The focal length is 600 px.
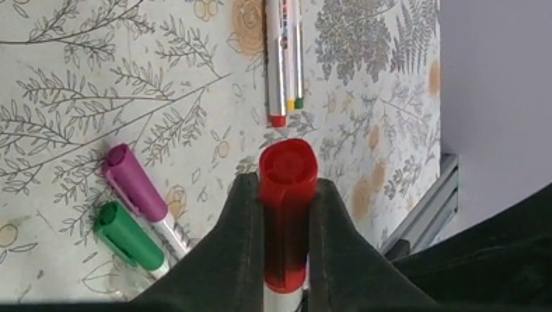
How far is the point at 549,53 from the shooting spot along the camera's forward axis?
0.660 metres

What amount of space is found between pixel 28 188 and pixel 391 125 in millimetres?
383

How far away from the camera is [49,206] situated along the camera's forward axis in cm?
23.6

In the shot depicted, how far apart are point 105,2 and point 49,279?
112mm

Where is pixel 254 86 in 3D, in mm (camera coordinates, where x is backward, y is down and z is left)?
(-348, -41, 12)

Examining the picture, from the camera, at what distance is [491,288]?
0.541 ft

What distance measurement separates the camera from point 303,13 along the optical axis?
1.272ft

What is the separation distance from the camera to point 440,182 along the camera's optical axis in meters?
0.715

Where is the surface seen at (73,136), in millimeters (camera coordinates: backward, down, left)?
(-241, -8, 80)

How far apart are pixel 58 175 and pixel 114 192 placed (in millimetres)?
31

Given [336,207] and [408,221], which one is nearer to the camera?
[336,207]

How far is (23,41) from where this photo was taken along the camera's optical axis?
0.216 metres

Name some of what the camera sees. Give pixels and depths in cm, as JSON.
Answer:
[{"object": "magenta cap", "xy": [130, 179], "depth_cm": 25.8}, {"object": "green cap", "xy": [129, 237], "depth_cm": 26.2}, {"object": "red pen cap", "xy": [286, 213], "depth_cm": 12.2}]

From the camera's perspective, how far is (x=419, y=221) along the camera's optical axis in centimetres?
65.2

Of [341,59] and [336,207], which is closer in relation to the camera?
[336,207]

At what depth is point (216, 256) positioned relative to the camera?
0.095 m

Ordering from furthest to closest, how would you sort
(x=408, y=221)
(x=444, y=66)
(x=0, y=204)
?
(x=444, y=66) → (x=408, y=221) → (x=0, y=204)
